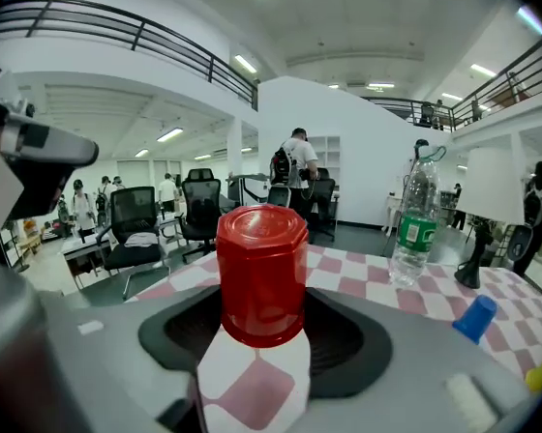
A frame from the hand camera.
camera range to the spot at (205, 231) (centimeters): 139.2
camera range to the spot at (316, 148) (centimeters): 260.6
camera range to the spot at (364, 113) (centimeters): 212.0
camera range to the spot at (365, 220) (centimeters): 258.7
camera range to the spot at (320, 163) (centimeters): 264.6
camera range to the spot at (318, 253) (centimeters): 43.4
